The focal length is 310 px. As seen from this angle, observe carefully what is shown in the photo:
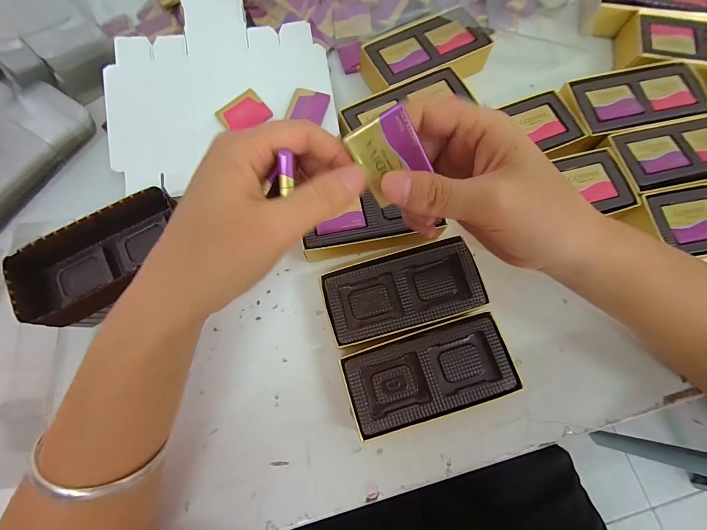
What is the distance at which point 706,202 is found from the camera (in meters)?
0.247

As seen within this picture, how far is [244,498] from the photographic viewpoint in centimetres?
22.0

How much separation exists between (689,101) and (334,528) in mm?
552

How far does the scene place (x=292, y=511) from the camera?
219 mm

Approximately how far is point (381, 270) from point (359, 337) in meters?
0.051

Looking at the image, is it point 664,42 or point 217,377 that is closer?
point 217,377

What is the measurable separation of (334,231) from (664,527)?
1203mm

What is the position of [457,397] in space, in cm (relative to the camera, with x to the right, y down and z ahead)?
(7.0, 8.9, 21.2)

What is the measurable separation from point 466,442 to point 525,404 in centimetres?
5.2

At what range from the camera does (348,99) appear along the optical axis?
31.3cm

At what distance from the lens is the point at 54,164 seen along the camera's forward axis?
0.289m

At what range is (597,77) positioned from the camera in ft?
0.917

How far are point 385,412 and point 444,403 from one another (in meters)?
0.040

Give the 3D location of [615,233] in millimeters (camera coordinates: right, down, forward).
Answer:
(127, -15, 152)

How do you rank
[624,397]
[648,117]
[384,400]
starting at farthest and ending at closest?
[648,117] → [624,397] → [384,400]

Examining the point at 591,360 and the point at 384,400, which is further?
the point at 591,360

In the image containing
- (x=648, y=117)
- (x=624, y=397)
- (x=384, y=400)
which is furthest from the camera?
(x=648, y=117)

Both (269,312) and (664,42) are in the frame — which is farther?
(664,42)

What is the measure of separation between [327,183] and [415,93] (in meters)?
0.195

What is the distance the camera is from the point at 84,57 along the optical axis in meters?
0.297

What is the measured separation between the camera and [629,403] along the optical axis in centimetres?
23.6

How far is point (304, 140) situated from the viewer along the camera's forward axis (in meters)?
0.148

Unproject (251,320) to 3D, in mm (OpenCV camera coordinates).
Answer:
(-84, 46, 257)
